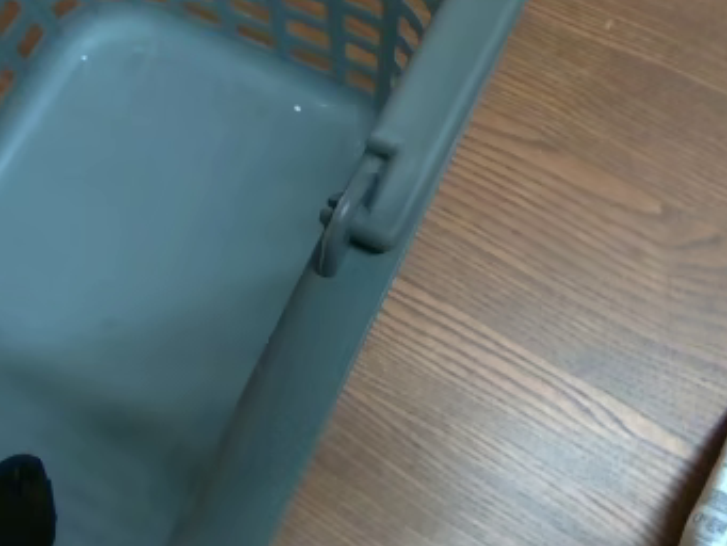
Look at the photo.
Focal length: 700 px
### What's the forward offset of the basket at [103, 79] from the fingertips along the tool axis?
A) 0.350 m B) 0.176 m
A

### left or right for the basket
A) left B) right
A

